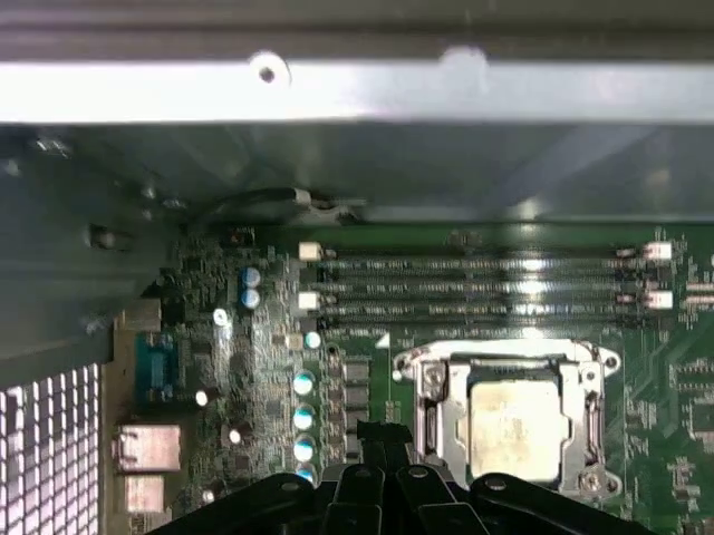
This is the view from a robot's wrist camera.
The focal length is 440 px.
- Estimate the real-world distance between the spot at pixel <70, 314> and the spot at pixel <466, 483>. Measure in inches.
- 6.6 inches.
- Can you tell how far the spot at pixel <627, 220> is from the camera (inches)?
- 7.8 inches.
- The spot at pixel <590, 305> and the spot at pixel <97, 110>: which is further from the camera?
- The spot at pixel <590, 305>.
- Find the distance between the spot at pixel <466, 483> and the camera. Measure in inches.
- 7.6 inches.
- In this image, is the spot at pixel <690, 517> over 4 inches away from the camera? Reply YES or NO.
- YES.
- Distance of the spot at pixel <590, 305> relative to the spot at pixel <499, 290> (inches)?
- 1.7 inches.
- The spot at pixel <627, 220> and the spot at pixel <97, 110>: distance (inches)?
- 8.3 inches.
